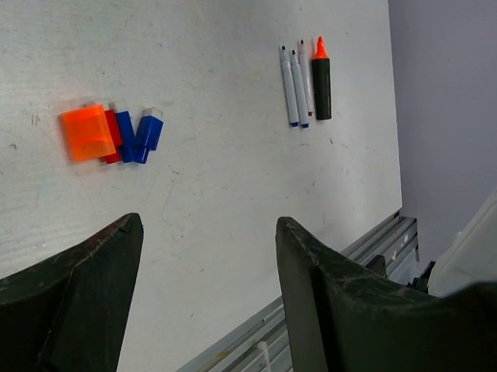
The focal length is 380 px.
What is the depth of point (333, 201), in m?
0.502
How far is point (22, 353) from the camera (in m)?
0.063
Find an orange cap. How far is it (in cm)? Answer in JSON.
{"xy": [86, 127], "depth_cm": 22.3}
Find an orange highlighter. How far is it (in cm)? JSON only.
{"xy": [320, 62], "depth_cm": 44.4}
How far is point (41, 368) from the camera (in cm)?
7.0
